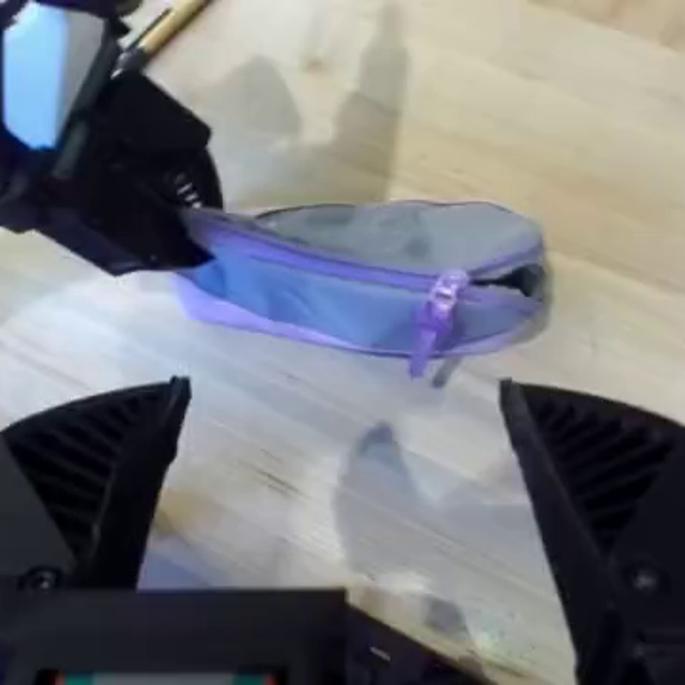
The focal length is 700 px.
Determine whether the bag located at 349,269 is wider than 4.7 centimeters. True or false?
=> true
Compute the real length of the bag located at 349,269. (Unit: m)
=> 0.214
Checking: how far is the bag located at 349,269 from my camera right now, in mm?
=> 344
